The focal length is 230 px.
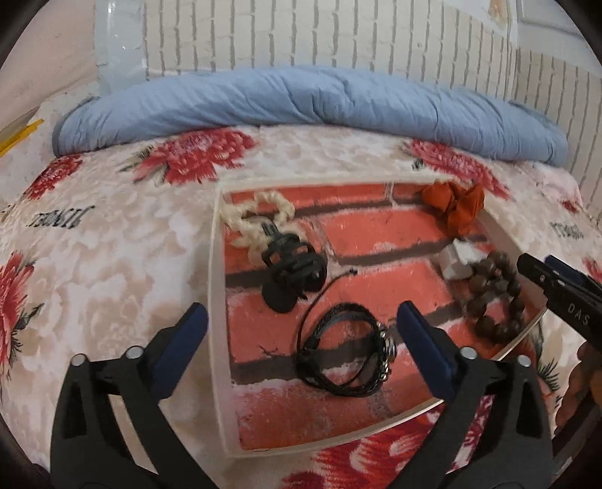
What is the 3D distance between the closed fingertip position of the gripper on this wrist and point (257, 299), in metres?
0.056

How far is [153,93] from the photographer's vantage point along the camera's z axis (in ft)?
1.470

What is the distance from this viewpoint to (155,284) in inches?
6.86

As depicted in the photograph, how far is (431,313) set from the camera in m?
0.167

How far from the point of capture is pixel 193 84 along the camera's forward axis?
0.464 meters

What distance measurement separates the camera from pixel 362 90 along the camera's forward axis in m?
0.477

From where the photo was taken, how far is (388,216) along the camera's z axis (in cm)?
25.8

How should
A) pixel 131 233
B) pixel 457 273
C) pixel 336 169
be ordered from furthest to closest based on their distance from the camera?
pixel 336 169, pixel 131 233, pixel 457 273

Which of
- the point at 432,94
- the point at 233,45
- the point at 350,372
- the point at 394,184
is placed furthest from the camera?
the point at 233,45

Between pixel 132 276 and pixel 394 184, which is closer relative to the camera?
pixel 132 276

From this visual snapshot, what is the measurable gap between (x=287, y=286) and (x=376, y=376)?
0.288 ft

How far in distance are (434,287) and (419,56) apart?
3.374 ft

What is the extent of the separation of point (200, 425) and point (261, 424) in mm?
40

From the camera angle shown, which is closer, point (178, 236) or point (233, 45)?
point (178, 236)

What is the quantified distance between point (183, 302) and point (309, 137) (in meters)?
0.396

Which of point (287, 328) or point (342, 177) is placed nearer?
point (287, 328)

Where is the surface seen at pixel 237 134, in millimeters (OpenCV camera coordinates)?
(-139, -232, 464)

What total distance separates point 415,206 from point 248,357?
0.262 meters

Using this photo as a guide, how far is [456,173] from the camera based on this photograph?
383mm

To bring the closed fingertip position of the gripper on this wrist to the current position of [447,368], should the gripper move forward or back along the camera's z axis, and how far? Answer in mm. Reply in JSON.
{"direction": "back", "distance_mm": 71}

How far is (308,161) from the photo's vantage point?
357mm

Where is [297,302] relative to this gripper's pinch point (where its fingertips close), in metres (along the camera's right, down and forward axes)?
(-0.002, 0.014, 0.044)

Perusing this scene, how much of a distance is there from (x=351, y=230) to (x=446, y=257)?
0.102 metres

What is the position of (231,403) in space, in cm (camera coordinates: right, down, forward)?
(-4.1, 9.7, 10.8)

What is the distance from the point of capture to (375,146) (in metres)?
0.440

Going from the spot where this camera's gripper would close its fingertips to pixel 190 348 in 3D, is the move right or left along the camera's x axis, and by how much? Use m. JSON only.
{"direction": "left", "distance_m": 0.048}

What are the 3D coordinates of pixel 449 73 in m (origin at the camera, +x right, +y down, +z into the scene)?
(0.676, -0.759, 0.691)
